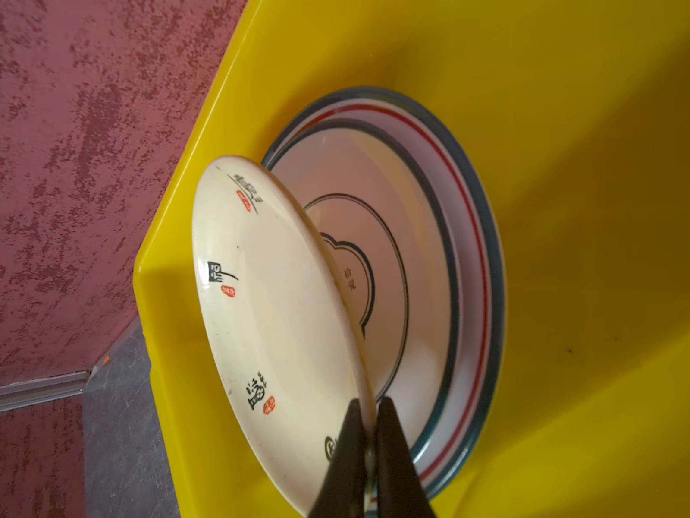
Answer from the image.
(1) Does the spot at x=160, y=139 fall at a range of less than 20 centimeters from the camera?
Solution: no
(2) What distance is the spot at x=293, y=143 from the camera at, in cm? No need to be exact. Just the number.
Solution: 18
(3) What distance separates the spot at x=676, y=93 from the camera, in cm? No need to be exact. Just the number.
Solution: 11
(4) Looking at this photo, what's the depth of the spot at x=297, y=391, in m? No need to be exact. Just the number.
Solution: 0.15
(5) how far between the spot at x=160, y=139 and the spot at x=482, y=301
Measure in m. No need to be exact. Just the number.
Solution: 0.29
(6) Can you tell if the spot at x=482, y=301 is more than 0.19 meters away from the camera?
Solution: no
